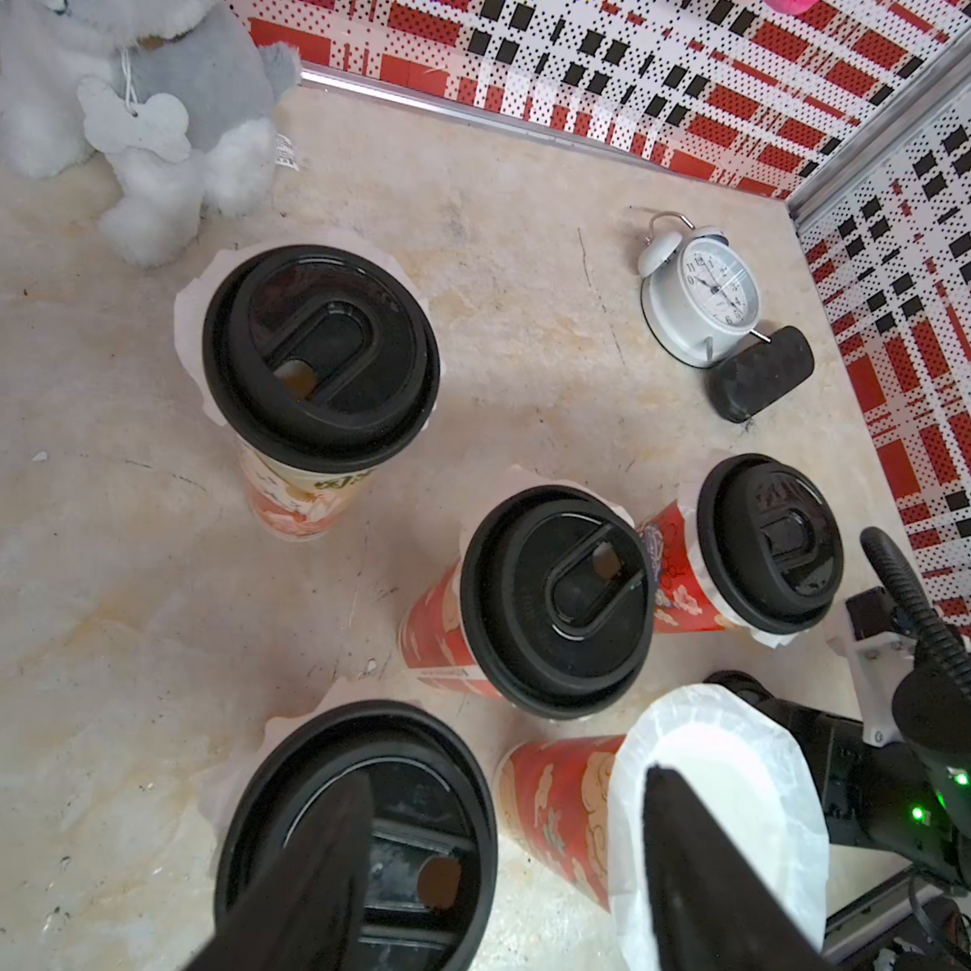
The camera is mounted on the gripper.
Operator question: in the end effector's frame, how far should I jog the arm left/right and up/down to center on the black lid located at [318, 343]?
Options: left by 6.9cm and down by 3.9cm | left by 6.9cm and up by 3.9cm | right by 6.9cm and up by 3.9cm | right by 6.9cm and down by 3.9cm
left by 6.9cm and up by 3.9cm
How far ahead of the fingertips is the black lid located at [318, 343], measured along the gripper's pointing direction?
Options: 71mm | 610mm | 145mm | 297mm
145mm
